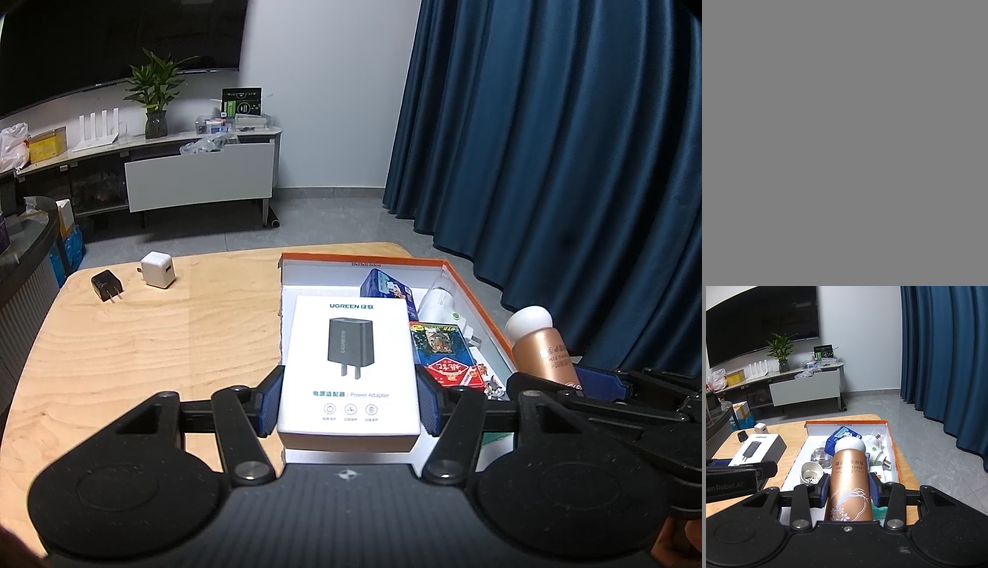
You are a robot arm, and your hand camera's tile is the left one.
**Question:** How do the counter at pixel (x=131, y=349) and the white charger at pixel (x=158, y=271) compare, which is closer to the camera?
**Answer:** the counter

**Question:** Tell me how far into the scene the black charger at pixel (x=105, y=286) sits, measured from the camera.
**Answer:** roughly 13.9 in

**Question:** Edge to edge, how wide is the white adapter carton at pixel (x=351, y=362)?
**Answer:** roughly 2.2 in

**Question:** Give the depth of the white adapter carton at pixel (x=351, y=362) relative to the camera.
**Answer:** roughly 5.5 in

